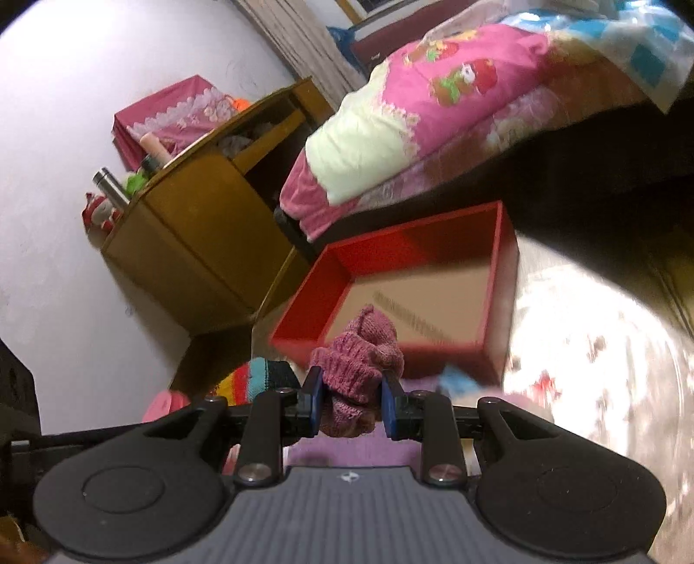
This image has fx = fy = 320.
In terms of distance to the camera, which is greater: the brown wooden cabinet near (187, 234) or the pink flowered quilt near (456, 87)? Answer in a sentence.
=> Of the two, the brown wooden cabinet near (187, 234) and the pink flowered quilt near (456, 87), the farther is the brown wooden cabinet.
In terms of distance to the camera, which is greater: the steel flask near (110, 186) or the pink cloth-covered box near (173, 113)? Answer in a sentence.
=> Of the two, the steel flask near (110, 186) and the pink cloth-covered box near (173, 113), the farther is the pink cloth-covered box.
In terms of distance to the camera, which is greater: pixel (431, 332) or pixel (409, 165)? Answer in a sentence.
=> Of the two, pixel (431, 332) and pixel (409, 165), the farther is pixel (409, 165).
In terms of distance to the camera, which is greater: pixel (126, 398) or pixel (333, 79)? Answer in a sentence.
=> Of the two, pixel (126, 398) and pixel (333, 79), the farther is pixel (333, 79).
In terms of distance to the camera, which is greater: pixel (192, 201) or pixel (408, 529)? Answer in a sentence.
=> Of the two, pixel (192, 201) and pixel (408, 529), the farther is pixel (192, 201).
Give the depth of pixel (355, 411) relative to the camera. In centimetres, please. Answer in a sentence.
=> In this image, the depth of pixel (355, 411) is roughly 12.0 cm.
How far apart are pixel (355, 411) and the pink flowered quilt near (456, 87) in real space, point to point? In centimetres, please. Answer in a sentence.
=> The 3D distance between pixel (355, 411) and the pink flowered quilt near (456, 87) comes to 44.4 cm.
